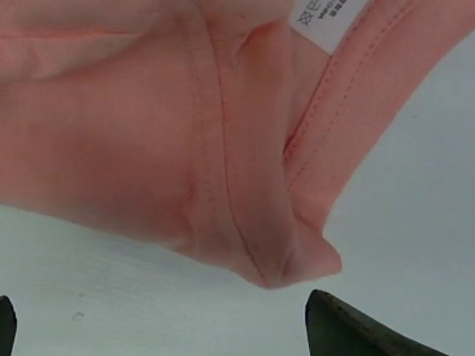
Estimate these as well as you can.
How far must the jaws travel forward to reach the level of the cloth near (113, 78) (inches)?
1.8 inches forward.
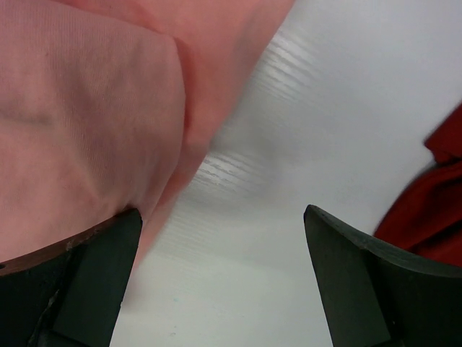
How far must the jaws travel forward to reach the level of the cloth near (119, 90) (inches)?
0.6 inches forward.
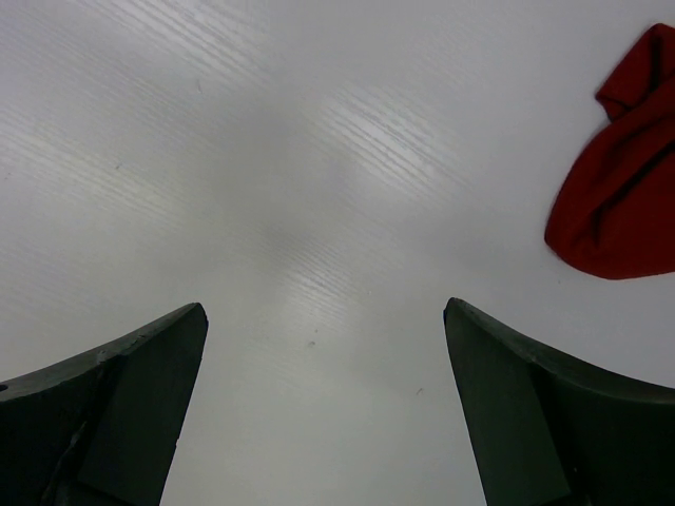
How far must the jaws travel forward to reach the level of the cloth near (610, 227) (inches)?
3.8 inches forward.
